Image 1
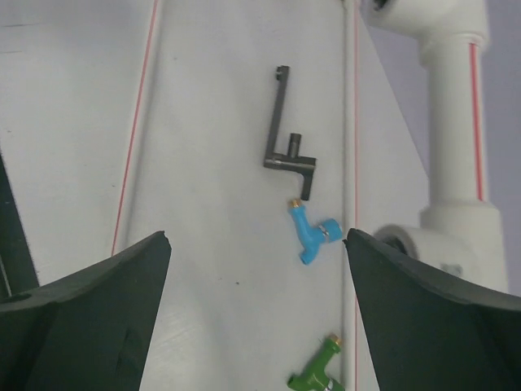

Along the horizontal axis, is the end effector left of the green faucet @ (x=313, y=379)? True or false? true
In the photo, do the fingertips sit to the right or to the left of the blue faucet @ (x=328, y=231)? left
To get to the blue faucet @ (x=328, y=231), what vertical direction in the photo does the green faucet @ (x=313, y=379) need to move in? up
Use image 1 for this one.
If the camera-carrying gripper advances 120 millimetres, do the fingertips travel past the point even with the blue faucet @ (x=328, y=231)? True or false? false
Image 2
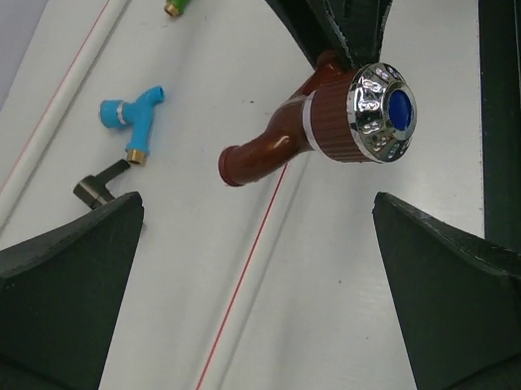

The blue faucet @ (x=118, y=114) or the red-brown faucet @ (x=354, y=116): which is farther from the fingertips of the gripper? blue faucet
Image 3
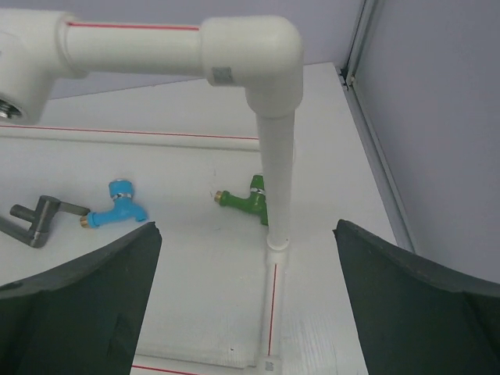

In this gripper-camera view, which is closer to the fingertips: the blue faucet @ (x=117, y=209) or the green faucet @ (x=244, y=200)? green faucet
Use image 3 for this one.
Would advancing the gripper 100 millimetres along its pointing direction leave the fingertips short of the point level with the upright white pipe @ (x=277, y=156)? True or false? false
